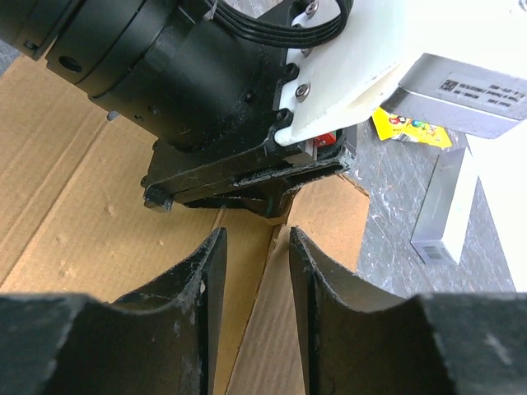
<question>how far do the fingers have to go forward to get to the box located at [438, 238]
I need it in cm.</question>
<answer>~10.7 centimetres.</answer>
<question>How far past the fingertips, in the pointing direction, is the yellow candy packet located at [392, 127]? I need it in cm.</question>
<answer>~19.7 centimetres.</answer>
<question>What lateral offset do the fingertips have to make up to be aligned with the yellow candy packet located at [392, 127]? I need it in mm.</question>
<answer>146 millimetres right.</answer>
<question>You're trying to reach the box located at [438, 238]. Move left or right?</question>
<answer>Right.</answer>
